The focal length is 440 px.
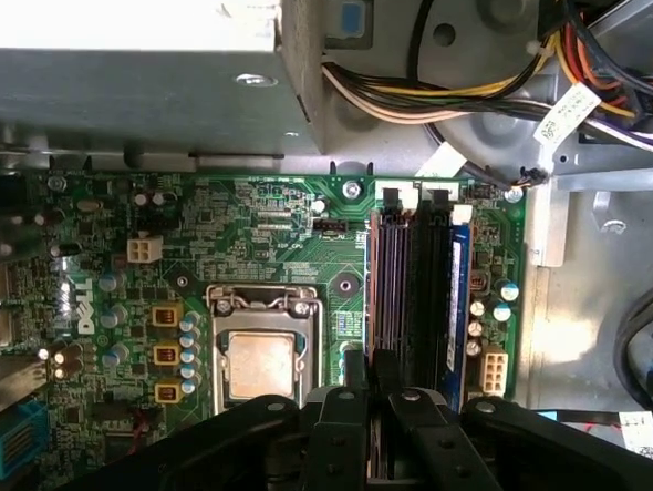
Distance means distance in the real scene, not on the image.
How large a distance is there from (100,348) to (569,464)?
0.198m

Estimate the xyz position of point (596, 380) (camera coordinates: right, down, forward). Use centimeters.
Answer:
(13.9, 7.0, 22.0)

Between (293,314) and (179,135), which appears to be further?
(293,314)

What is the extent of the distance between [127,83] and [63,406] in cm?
19.9

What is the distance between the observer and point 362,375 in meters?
0.141

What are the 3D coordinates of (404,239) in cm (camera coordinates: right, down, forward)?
(3.3, -0.2, 18.7)

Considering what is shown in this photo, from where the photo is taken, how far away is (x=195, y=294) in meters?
0.203

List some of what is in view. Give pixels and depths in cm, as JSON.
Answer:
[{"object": "power supply", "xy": [126, 100], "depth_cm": 8.5}, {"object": "blue label", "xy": [457, 298], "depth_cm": 18.4}]

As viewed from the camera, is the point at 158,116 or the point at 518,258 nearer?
the point at 158,116

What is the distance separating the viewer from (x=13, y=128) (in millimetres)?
129

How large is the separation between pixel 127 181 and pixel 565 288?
21.4cm

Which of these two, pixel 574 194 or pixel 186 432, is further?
pixel 574 194

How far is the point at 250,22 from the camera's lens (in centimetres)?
5.2

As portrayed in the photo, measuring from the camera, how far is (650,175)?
0.133 metres

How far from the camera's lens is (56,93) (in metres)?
0.080

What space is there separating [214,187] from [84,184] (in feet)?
0.192

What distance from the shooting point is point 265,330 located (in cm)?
20.0

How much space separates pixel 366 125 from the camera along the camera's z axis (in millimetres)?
201
